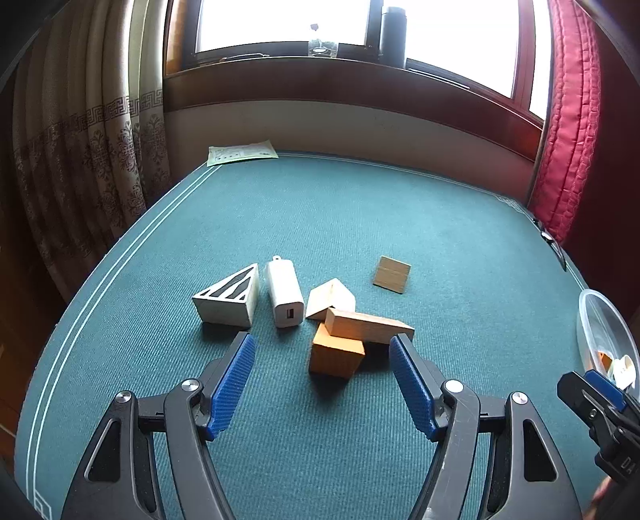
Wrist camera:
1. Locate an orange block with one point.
(336,356)
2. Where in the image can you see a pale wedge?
(330,298)
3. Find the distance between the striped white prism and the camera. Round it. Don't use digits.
Sixteen centimetres
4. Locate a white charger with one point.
(284,294)
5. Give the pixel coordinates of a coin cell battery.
Can't see any coin cell battery
